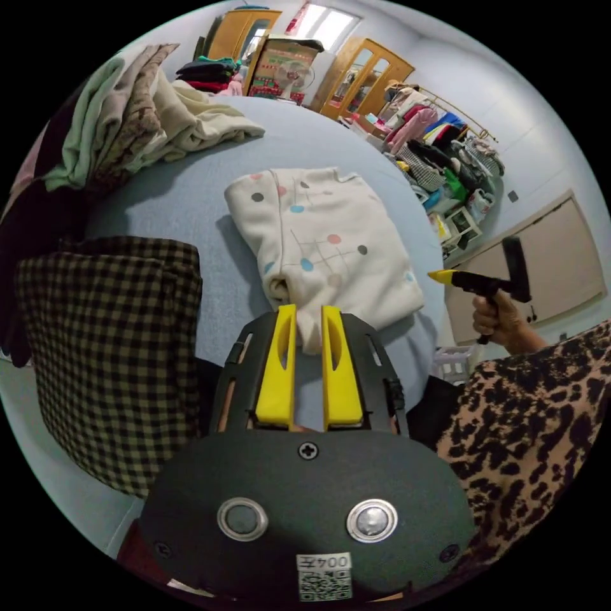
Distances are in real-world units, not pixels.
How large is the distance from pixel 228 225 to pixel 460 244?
2.405 metres

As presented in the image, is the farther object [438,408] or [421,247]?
[421,247]

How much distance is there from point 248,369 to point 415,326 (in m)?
0.381

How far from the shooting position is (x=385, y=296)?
274 mm

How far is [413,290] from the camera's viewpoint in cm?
30.0

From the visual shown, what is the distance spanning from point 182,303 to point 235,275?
88mm

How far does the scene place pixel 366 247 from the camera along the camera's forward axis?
27.0 cm

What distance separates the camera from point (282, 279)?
20.4 centimetres

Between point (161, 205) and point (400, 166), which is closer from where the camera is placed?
point (161, 205)

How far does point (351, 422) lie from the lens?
0.198ft

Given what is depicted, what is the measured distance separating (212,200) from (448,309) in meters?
2.948

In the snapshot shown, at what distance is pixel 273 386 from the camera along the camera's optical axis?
0.236 feet

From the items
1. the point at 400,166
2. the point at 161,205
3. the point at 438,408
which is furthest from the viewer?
the point at 400,166

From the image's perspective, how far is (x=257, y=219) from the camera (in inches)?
8.90

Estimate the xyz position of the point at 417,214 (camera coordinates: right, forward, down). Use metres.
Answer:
(0.397, 0.520, -0.351)

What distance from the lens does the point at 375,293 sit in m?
0.259

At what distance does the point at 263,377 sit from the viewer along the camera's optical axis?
0.076m

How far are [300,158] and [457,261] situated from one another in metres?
2.491

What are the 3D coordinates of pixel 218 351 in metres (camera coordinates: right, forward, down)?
(-0.110, 0.204, 0.049)

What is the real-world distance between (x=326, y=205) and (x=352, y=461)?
1.058ft

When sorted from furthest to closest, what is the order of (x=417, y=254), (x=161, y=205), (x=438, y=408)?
(x=417, y=254), (x=438, y=408), (x=161, y=205)

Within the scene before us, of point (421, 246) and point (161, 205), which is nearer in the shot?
point (161, 205)

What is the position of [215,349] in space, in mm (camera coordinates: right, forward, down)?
(-114, 204, 46)
